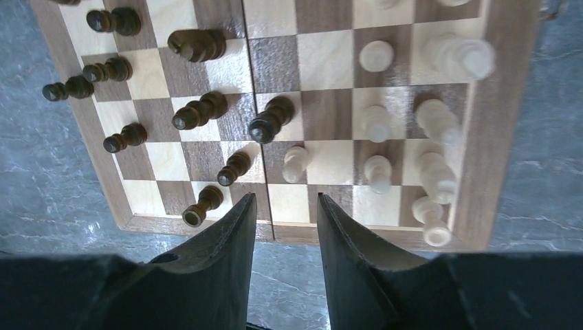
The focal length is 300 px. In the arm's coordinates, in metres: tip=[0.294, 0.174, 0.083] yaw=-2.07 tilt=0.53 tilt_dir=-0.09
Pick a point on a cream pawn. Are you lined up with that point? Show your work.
Cream pawn: at (295, 164)
Where the gripper would land: (298, 175)
Gap right in the image ≈ -0.002 m
Gap up in the image ≈ 0.006 m
Image right, in the arm's axes = (cos(yaw), sin(yaw)) = (cos(-2.07), sin(-2.07)) = (-0.479, -0.878)
Image up, in the arm's axes = (-sin(yaw), cos(yaw)) = (0.878, -0.479)
Move = gap right * image right + gap up * image up = -0.002 * (-0.479, -0.878) + 0.006 * (0.878, -0.479) = (0.006, -0.001) m
Target = tip + move = (0.294, 0.174) + (0.006, -0.001) = (0.300, 0.173) m
Length of the move = sqrt(0.006^2 + (-0.001)^2) = 0.006 m
Lined up (within 0.02 m)? 0.006 < 0.02, so yes
